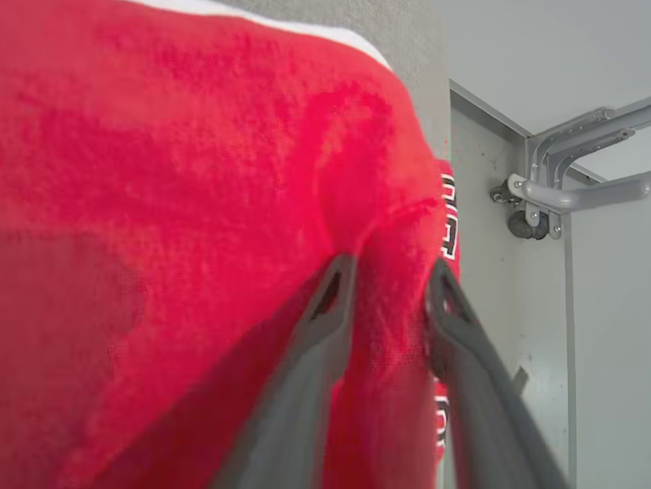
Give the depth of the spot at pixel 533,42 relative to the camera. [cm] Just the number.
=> 55.8
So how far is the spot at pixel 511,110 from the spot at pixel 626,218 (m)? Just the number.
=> 0.313
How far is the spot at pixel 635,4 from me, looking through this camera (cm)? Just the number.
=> 45.7
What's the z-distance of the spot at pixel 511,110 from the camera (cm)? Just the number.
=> 72.2
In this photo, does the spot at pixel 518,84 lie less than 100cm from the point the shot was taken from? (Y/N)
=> Y.
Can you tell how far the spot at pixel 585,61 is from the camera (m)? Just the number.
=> 0.566
